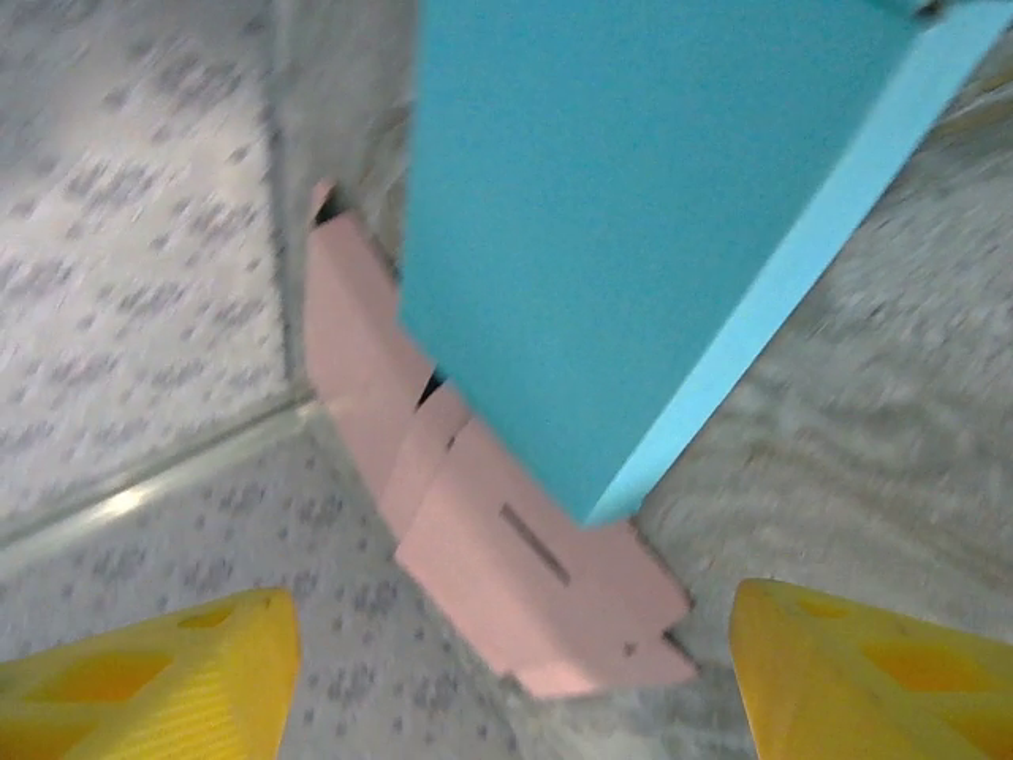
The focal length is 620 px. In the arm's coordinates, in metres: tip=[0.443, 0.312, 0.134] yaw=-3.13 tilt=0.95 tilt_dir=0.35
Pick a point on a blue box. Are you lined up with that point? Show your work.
Blue box: pixel (635, 208)
Where the gripper would land if it went straight down: (897, 328)
Offset right in the image ≈ -0.058 m
Offset up in the image ≈ 0.020 m
Image right, in the arm's axes = (cos(yaw), sin(yaw)) = (cos(-3.13), sin(-3.13)) = (-1.000, -0.012)
Image up, in the arm's axes = (-sin(yaw), cos(yaw)) = (0.012, -1.000)
Move = offset right × image right + offset up × image up = -0.058 × (-1.000, -0.012) + 0.020 × (0.012, -1.000) = (0.058, -0.019) m
Goal = tip + move = (0.443, 0.312) + (0.058, -0.019) = (0.501, 0.293) m
Length of the move = √(0.058² + (-0.019)²) = 0.061 m
Lined up (within 0.02 m)? 0.061 ≥ 0.02, so no
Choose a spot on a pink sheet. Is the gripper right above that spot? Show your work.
Pink sheet: pixel (507, 588)
Where the gripper would land if it went straight down: (897, 328)
Offset right in the image ≈ -0.128 m
Offset up in the image ≈ -0.256 m
Image right, in the arm's axes = (cos(yaw), sin(yaw)) = (cos(-3.13), sin(-3.13)) = (-1.000, -0.012)
Image up, in the arm's axes = (-sin(yaw), cos(yaw)) = (0.012, -1.000)
Move = offset right × image right + offset up × image up = -0.128 × (-1.000, -0.012) + (-0.256) × (0.012, -1.000) = (0.125, 0.258) m
Goal = tip + move = (0.443, 0.312) + (0.125, 0.258) = (0.568, 0.570) m
Length of the move = √(0.125² + 0.258²) = 0.287 m
Lined up (within 0.02 m)? 0.287 ≥ 0.02, so no
